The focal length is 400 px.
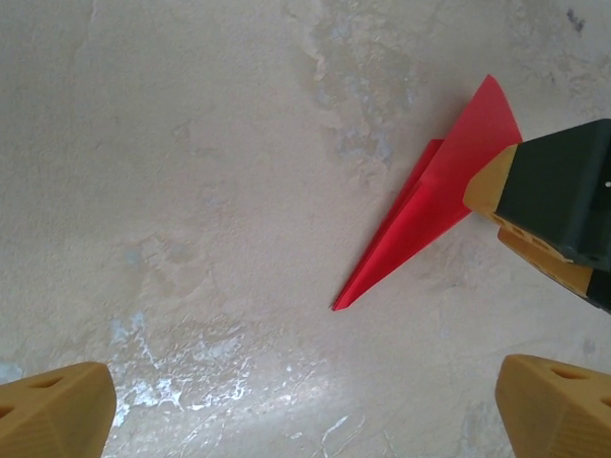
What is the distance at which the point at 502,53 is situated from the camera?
1.032 ft

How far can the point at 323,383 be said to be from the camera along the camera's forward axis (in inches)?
8.79

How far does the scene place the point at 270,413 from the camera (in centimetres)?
20.5

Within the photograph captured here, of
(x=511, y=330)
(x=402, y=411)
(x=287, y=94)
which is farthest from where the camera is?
(x=511, y=330)

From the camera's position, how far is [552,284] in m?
0.349

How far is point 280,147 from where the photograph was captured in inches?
8.31

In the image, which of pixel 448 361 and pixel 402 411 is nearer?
pixel 402 411

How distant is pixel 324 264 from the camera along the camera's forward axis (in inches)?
8.84

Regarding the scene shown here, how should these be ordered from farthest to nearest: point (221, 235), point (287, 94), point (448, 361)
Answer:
point (448, 361) → point (287, 94) → point (221, 235)

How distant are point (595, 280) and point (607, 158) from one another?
3.46 inches

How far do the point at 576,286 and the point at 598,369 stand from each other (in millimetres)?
232

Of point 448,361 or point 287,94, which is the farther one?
point 448,361

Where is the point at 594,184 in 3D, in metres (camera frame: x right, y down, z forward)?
(0.120, -0.018, 0.165)

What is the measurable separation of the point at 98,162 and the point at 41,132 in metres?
0.023

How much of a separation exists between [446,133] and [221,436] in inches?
9.31

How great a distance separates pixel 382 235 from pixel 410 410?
0.119 metres

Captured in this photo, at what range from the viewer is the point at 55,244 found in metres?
0.157

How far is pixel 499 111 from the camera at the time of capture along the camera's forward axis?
0.935ft

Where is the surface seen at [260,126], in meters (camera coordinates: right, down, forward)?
(-0.023, -0.053, 0.205)

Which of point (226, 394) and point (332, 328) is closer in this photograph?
point (226, 394)

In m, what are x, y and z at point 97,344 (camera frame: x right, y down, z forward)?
(-0.088, 0.049, 0.164)

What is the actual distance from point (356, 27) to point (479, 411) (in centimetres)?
28.3

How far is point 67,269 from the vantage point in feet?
0.522
